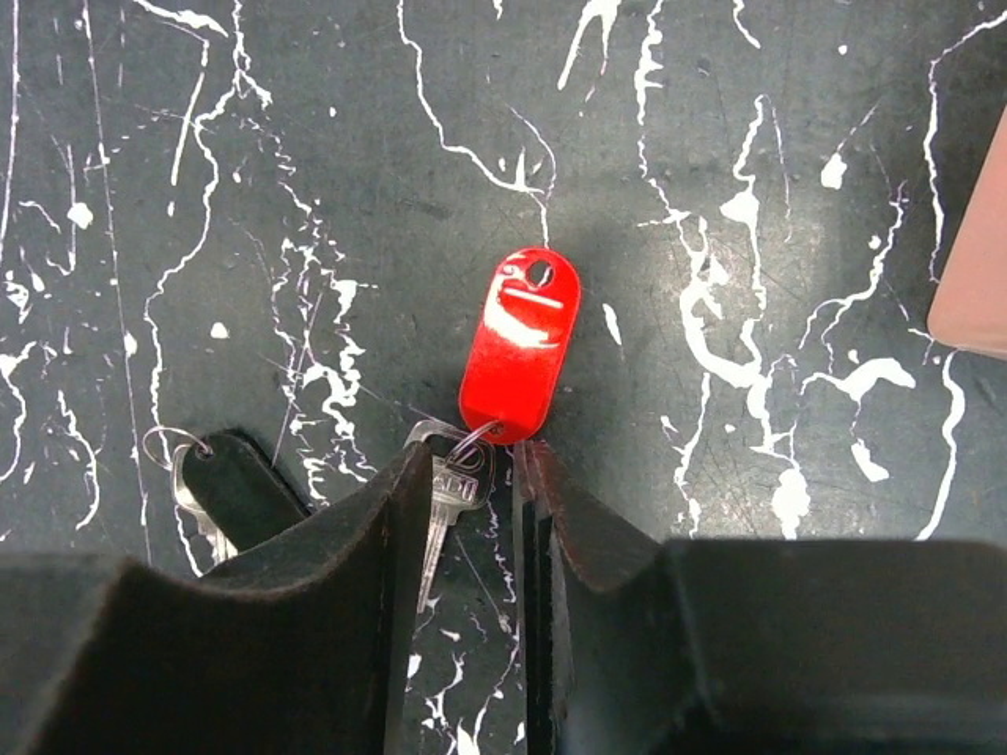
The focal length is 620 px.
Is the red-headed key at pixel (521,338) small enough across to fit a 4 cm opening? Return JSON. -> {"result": true}
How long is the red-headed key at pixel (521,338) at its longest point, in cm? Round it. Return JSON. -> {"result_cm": 5}
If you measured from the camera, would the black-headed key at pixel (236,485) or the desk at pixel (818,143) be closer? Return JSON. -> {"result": "desk"}
